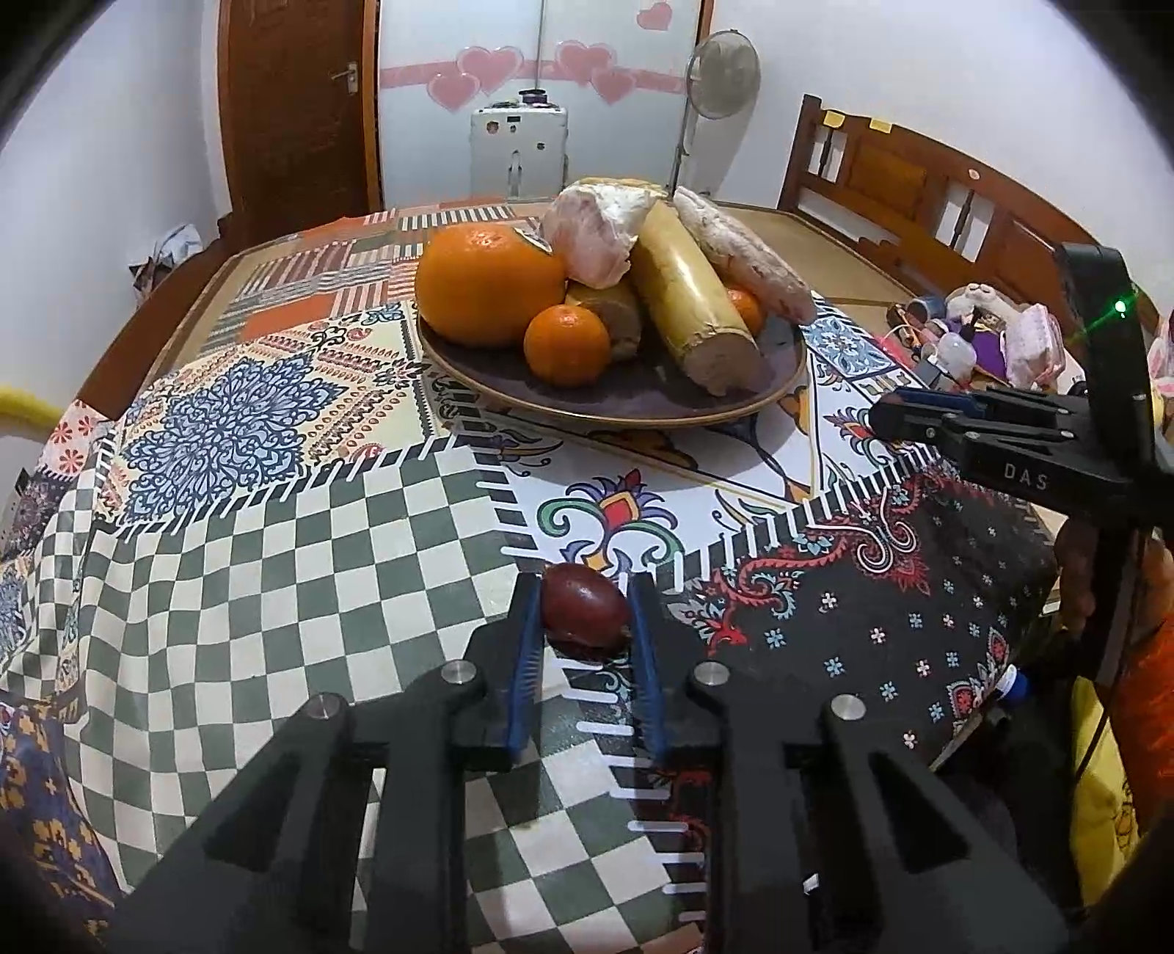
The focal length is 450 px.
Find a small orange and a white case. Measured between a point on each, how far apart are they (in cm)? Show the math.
Small orange: at (569, 343), depth ≈ 16.4 cm
White case: at (519, 144), depth ≈ 132.5 cm
Difference across the image ≈ 118.8 cm
Depth difference = 132.5 − 16.4 = 116.1 cm
Distance = √(difference across the image² + depth difference²) = √(118.8² + 116.1²) = 166.1 cm
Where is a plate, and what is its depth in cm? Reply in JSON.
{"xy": [642, 392], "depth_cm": 18.6}
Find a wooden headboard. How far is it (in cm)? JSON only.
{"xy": [902, 180], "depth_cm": 90.4}
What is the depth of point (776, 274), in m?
0.186
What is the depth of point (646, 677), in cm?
7.7
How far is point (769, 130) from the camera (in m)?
1.346
